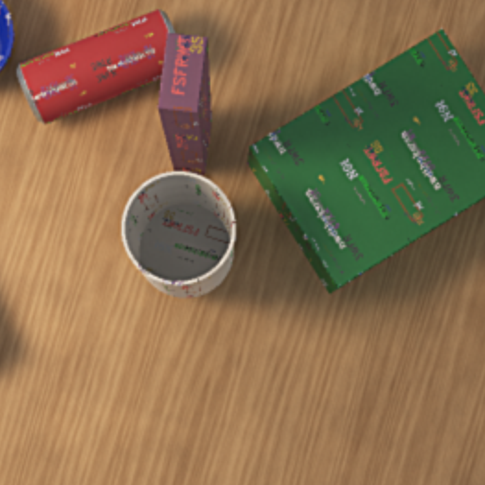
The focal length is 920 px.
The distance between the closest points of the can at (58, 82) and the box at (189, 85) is 2.9 cm.
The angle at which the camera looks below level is 82 degrees.
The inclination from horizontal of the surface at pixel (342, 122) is 0 degrees.
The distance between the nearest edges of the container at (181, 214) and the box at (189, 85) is 2.5 cm.
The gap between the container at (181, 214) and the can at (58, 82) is 9.9 cm.
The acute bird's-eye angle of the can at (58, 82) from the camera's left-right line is 22 degrees.
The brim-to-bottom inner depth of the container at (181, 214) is 11.8 cm.
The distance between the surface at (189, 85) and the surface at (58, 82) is 19.0 cm.
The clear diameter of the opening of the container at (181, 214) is 7.9 cm.
